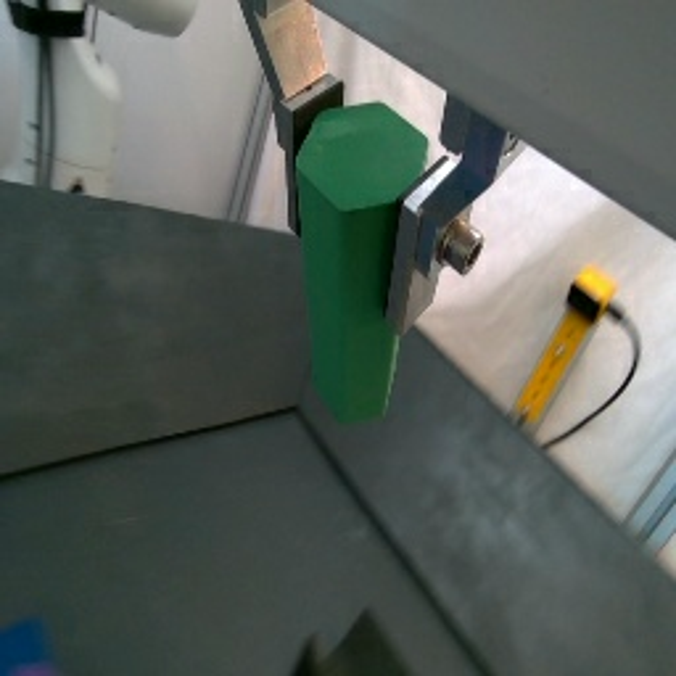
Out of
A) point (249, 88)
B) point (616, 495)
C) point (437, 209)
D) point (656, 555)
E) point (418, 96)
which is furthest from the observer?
point (249, 88)

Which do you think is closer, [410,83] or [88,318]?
[88,318]

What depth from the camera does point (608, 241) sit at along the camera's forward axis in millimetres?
550

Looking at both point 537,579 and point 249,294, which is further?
point 249,294

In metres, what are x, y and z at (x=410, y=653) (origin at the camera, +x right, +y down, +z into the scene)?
(0.085, 0.246, 0.430)

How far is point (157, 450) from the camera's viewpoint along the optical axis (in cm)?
47.1

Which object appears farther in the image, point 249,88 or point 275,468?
point 249,88

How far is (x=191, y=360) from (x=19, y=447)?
0.185 metres

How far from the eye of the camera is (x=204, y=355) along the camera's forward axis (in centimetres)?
52.5

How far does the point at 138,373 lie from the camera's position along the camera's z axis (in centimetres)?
46.2

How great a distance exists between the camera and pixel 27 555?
33.7 centimetres

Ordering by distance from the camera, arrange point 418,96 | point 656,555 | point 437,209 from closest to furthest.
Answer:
point 437,209, point 656,555, point 418,96

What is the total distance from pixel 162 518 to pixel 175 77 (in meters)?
0.747

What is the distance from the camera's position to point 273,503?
1.614ft

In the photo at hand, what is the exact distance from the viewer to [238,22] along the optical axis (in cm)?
91.7

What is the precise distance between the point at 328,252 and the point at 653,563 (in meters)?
0.533

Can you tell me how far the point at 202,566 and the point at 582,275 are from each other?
512 mm

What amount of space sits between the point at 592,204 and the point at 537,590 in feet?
1.255

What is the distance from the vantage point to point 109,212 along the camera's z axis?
0.455 m

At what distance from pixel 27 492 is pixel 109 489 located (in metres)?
0.067

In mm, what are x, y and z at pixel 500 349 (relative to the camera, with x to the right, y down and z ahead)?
(267, 11, 646)

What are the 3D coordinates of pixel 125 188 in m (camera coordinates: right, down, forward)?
(-0.451, -0.252, 0.906)

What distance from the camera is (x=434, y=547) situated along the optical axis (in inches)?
20.04
